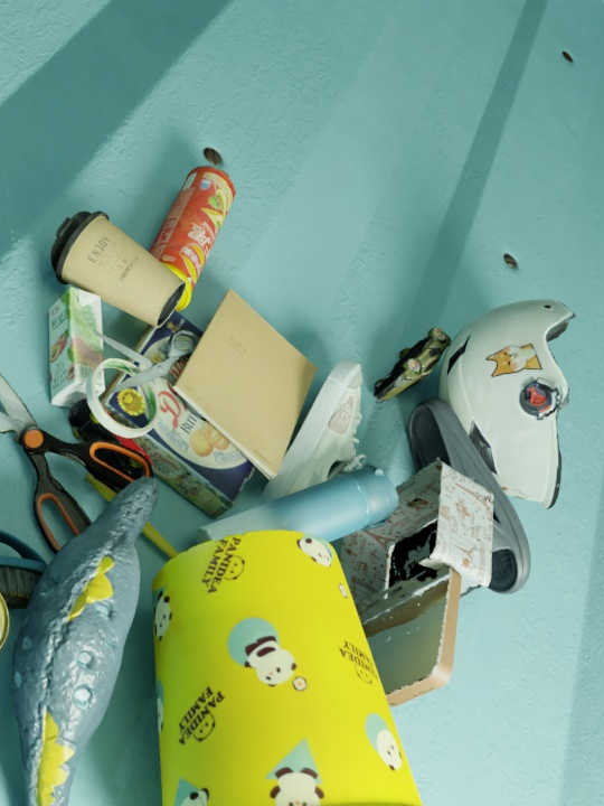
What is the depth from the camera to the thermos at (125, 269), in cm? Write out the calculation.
Edge pixels: (56, 231), (183, 292)
Actual size parallel to the image plane ≈ 15.6 cm
Size in pixels = √((183 - 56)² + (292 - 231)²) = 141 px
Focal length ≈ 1030 px
Depth = focal length · actual size / size in pixels = 1030 · 15.6 / 141 = 114.0 cm
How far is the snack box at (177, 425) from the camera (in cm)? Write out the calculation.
Edge pixels: (148, 329), (221, 515)
Actual size parallel to the image plane ≈ 22.3 cm
Size in pixels = √((221 - 148)² + (515 - 329)²) = 200 px
Depth = focal length · actual size / size in pixels = 1030 · 22.3 / 200 = 114.8 cm
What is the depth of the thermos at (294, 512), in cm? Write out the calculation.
Edge pixels: (199, 540), (383, 472)
Actual size parallel to the image plane ≈ 20.8 cm
Size in pixels = √((383 - 199)² + (540 - 472)²) = 196 px
Depth = focal length · actual size / size in pixels = 1030 · 20.8 / 196 = 109.3 cm
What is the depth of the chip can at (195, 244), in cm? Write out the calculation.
Edge pixels: (230, 180), (175, 310)
Actual size parallel to the image plane ≈ 17.3 cm
Size in pixels = √((230 - 175)² + (310 - 180)²) = 141 px
Depth = focal length · actual size / size in pixels = 1030 · 17.3 / 141 = 126.4 cm
